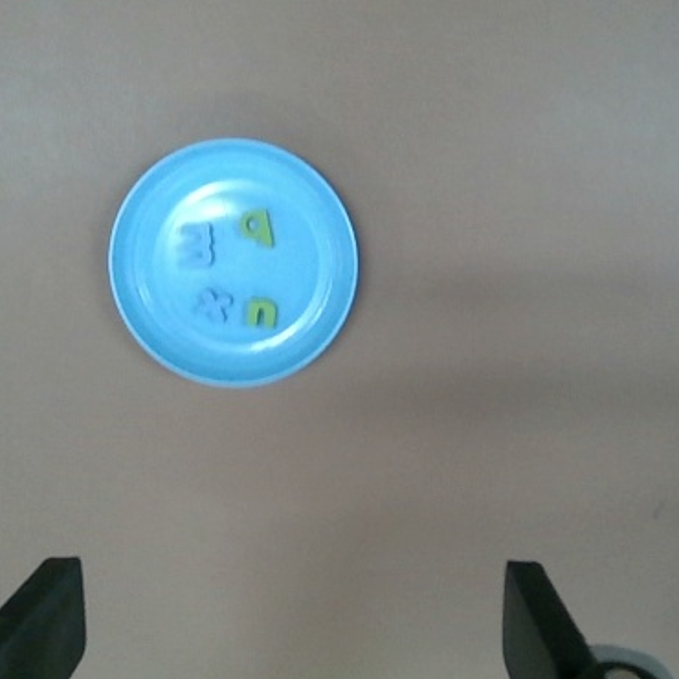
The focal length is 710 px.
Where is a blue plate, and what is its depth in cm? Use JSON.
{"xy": [232, 256], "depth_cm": 59.4}
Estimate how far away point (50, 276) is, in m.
0.589
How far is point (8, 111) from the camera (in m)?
0.563
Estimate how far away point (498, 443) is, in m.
0.650
